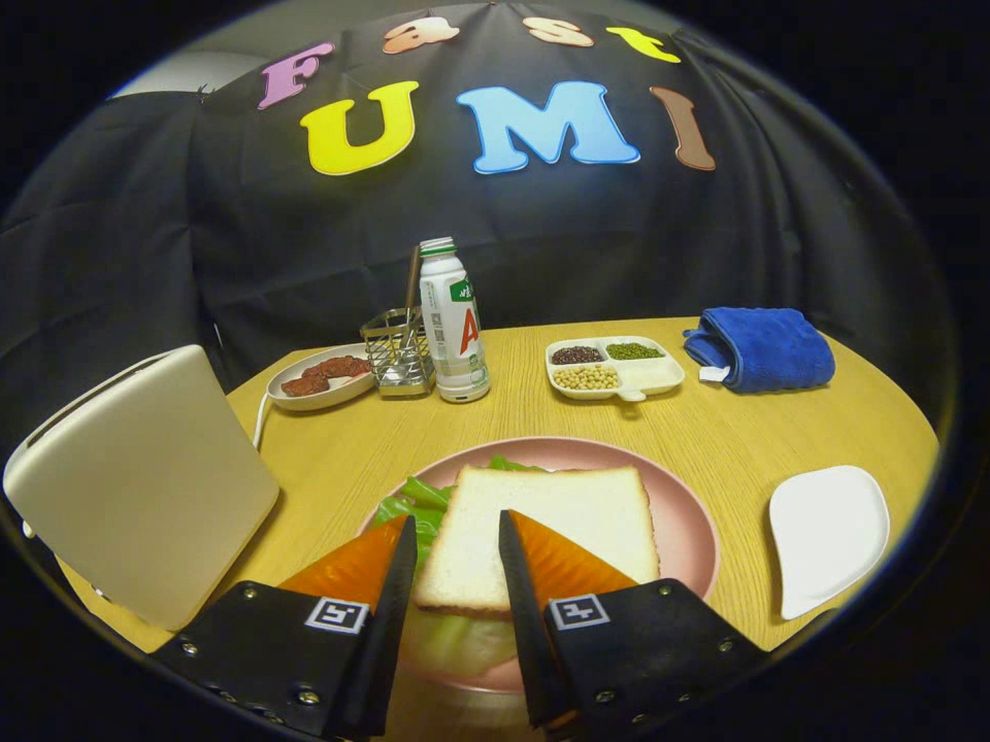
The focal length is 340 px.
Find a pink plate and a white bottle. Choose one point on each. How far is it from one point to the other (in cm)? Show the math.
Pink plate: at (683, 524), depth ≈ 15.3 cm
White bottle: at (449, 307), depth ≈ 34.6 cm
Gap in the image plane ≈ 23.8 cm
Depth gap = 34.6 − 15.3 = 19.3 cm
Total distance = √(gap in the image plane² + depth gap²) = √(23.8² + 19.3²) = 30.6 cm
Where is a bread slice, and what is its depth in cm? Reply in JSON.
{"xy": [587, 501], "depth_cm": 15.0}
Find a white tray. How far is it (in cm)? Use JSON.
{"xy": [646, 374], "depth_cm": 35.4}
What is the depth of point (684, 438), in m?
0.26
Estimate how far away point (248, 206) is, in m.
0.68
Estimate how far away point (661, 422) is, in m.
0.29
